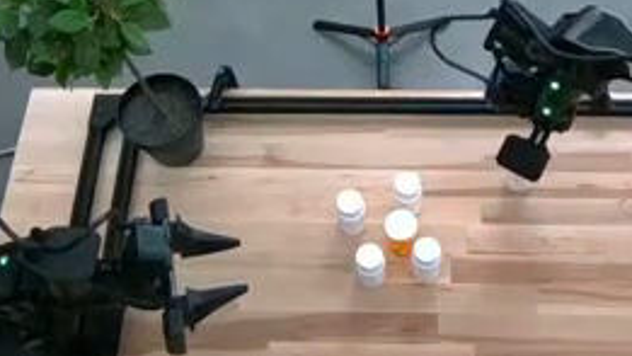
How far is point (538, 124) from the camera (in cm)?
98.8
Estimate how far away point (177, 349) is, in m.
0.840
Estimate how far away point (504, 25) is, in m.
0.906
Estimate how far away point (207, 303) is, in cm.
86.1
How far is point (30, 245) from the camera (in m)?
0.763
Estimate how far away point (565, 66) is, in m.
0.836
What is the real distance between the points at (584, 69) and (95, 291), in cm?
58.2
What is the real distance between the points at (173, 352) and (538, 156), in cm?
49.7
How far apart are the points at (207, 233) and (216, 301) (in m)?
0.089
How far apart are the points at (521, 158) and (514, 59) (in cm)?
12.6
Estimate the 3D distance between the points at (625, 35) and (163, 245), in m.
0.536
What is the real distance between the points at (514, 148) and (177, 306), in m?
0.449
